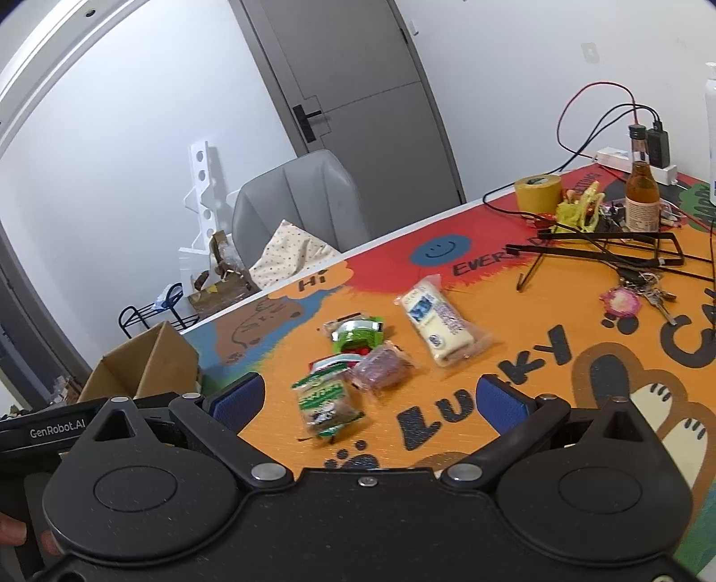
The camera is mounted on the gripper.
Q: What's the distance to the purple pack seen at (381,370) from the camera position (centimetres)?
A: 30.3 cm
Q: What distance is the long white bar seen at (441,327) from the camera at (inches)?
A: 12.3 in
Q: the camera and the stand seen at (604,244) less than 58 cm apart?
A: yes
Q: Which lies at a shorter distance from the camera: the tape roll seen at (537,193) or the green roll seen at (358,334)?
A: the green roll
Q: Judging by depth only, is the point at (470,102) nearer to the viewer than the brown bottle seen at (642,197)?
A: no
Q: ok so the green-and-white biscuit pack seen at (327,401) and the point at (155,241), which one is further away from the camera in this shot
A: the point at (155,241)
